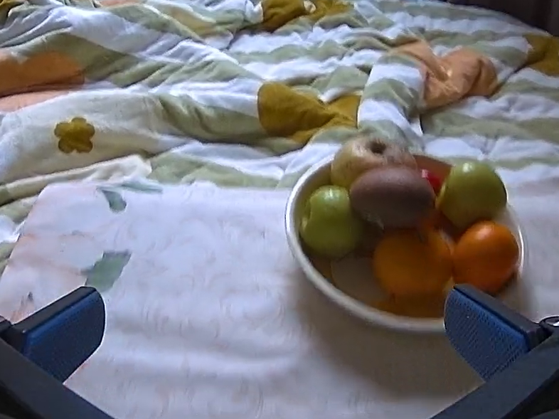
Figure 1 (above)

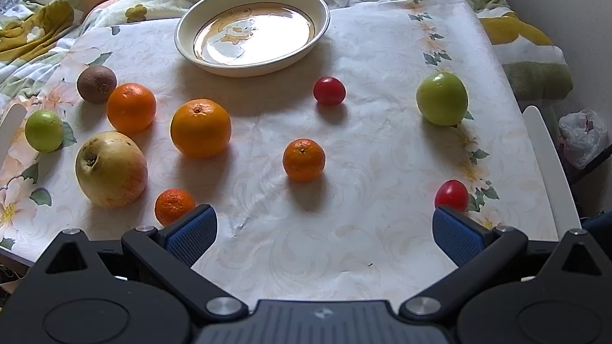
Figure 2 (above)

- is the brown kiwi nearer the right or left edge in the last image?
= left
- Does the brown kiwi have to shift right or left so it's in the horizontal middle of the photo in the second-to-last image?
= left
